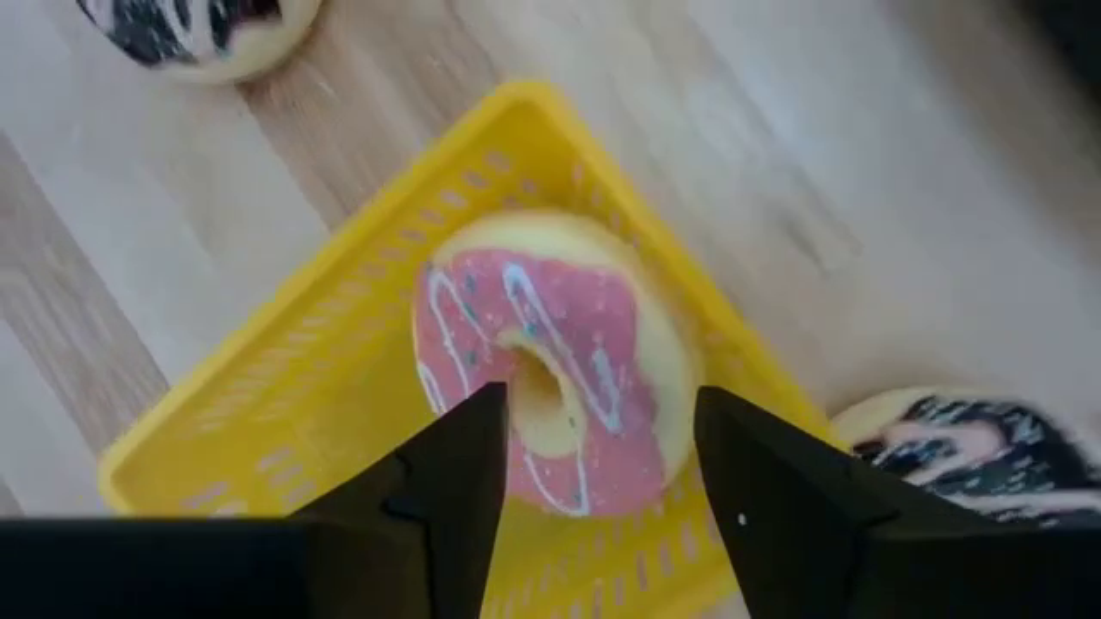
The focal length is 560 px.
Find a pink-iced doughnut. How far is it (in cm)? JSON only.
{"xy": [541, 312], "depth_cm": 11.8}
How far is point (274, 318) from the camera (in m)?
0.134
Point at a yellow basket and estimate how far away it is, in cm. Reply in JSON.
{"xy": [300, 403], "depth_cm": 18.4}
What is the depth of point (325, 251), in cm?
13.2
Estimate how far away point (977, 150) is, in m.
0.151
